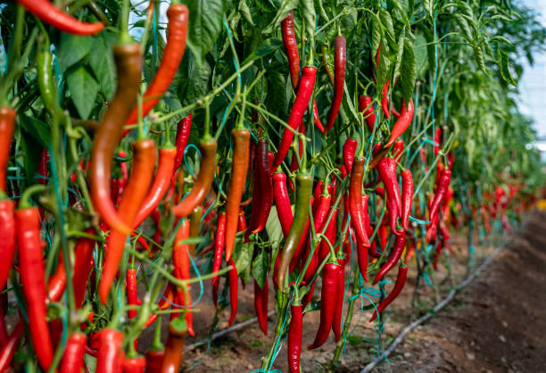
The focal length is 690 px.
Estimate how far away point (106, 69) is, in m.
0.71
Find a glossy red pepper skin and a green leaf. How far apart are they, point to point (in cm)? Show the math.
Glossy red pepper skin: at (128, 211), depth ≈ 65.1 cm
Green leaf: at (103, 67), depth ≈ 70.6 cm
Offset across the image ≈ 15.0 cm
Depth offset = 70.6 − 65.1 = 5.5 cm
Total distance = √(offset across the image² + depth offset²) = √(15.0² + 5.5²) = 16.0 cm
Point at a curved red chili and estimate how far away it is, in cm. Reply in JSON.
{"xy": [337, 80], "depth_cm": 88.2}
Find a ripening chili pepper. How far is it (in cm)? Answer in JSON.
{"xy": [114, 132], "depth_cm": 62.3}
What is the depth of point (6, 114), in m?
0.64
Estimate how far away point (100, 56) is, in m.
0.70
